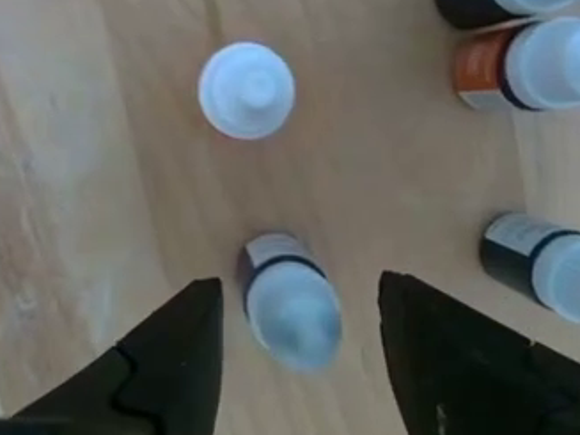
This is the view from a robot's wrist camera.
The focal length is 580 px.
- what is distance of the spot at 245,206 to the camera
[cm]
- I'd say 13.9cm.
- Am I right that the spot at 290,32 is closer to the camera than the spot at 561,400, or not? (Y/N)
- N.
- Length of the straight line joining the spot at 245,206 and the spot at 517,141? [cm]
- I get 7.0cm.
